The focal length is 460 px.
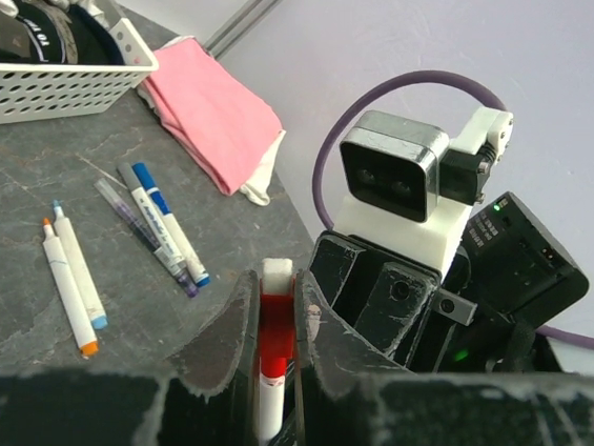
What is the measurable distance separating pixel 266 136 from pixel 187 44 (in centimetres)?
18.1

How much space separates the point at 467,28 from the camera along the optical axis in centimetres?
67.8

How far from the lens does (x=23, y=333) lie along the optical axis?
0.955 ft

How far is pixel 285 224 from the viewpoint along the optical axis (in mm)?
696

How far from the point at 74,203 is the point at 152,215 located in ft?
0.256

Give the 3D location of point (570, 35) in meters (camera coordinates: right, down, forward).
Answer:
(0.369, -0.254, 0.620)

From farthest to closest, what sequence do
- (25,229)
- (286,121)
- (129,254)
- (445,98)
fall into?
(286,121), (445,98), (129,254), (25,229)

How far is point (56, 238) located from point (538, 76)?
637 millimetres

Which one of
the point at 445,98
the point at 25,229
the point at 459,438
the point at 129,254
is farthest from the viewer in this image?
the point at 445,98

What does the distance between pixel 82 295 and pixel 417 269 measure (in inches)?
9.97

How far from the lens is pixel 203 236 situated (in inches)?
20.10

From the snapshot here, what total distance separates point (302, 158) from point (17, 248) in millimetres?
538

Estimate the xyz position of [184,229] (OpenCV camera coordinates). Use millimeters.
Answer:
(-122, 7, 487)

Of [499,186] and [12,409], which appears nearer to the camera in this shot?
[12,409]

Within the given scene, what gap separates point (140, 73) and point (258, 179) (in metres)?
0.250

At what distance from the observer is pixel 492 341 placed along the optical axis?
27.3 cm

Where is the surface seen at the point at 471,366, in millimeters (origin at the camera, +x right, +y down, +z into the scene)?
(106, 87, 277)

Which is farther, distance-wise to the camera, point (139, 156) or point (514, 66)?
point (514, 66)

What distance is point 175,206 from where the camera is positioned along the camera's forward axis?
498mm

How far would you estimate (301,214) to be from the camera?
2.601 feet

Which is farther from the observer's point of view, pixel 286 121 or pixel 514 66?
pixel 286 121

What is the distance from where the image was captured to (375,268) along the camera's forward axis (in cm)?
20.5

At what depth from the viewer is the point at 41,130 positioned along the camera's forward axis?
39.8 centimetres
